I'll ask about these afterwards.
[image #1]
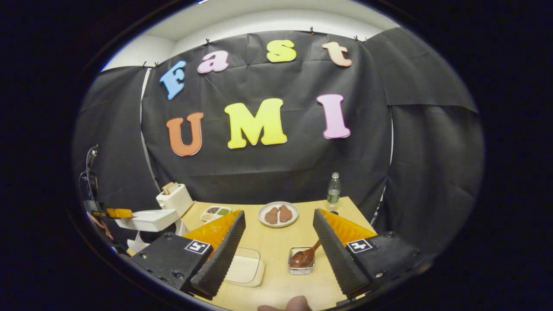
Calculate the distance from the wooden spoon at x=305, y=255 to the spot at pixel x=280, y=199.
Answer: Roughly 21.9 inches in a straight line.
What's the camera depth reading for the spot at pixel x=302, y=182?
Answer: About 32.4 inches from the camera.
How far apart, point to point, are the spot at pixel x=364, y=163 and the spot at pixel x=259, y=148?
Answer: Approximately 26.8 inches.
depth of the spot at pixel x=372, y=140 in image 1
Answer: Approximately 29.6 inches.
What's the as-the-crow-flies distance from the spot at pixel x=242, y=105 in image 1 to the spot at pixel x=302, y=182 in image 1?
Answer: Close to 25.2 inches.
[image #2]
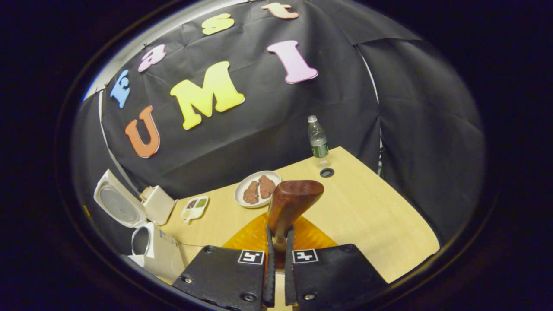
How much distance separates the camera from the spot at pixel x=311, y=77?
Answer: Depth: 21.8 inches.
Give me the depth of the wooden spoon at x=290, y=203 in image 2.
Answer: Depth: 3.0 inches.
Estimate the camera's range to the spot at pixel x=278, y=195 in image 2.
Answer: Looks like 3.1 inches.
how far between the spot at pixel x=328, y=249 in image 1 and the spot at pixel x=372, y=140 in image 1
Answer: It's about 35.9 inches.
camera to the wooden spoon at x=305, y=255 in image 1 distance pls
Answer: 11.6 inches, roughly.
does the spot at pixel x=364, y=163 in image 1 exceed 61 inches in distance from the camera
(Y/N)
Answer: N.
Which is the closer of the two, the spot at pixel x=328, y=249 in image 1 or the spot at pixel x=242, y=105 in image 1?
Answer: The spot at pixel x=328, y=249 in image 1.
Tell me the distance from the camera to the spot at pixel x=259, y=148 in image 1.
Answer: The depth is 31.7 inches.
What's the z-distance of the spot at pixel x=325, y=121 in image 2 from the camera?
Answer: 25.8 inches, roughly.
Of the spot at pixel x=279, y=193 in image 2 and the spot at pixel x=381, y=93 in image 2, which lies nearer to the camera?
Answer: the spot at pixel x=279, y=193 in image 2
